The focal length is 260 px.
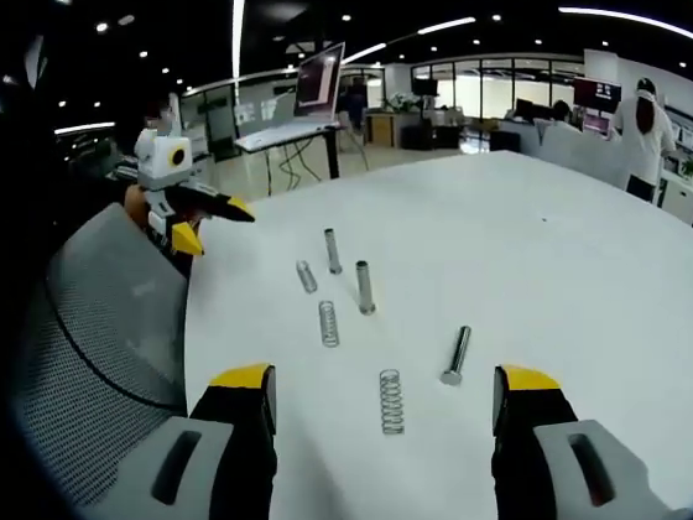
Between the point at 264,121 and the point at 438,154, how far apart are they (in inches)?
140.48

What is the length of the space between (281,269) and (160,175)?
21.7cm

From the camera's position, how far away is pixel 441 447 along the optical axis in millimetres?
141

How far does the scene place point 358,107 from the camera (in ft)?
14.793

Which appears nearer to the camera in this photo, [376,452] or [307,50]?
[376,452]

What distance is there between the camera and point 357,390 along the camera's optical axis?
19.6 cm

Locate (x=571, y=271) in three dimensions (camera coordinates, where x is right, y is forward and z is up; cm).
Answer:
(30.6, 26.3, -1.7)

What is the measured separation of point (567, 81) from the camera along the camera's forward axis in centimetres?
264.2

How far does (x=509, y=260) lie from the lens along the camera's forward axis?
0.309m

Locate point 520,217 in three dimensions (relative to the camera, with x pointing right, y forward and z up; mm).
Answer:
(325, 412, 81)

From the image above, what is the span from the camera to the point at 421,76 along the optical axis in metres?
4.890

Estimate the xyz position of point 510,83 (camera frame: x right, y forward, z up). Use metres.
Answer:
(3.181, 3.628, 3.600)

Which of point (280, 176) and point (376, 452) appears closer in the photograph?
point (376, 452)

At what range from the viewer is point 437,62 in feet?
14.768

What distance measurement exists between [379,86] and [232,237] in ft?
20.134

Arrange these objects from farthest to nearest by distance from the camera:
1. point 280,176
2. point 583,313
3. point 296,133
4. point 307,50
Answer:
point 307,50 > point 280,176 > point 296,133 > point 583,313

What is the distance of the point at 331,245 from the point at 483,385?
0.738 feet

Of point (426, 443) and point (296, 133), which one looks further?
point (296, 133)

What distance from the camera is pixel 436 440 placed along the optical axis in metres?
0.147

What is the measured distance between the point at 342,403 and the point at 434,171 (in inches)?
27.18

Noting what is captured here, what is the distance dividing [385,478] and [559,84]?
5813 mm

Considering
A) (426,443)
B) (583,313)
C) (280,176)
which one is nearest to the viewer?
(426,443)

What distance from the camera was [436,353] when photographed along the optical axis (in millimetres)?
213
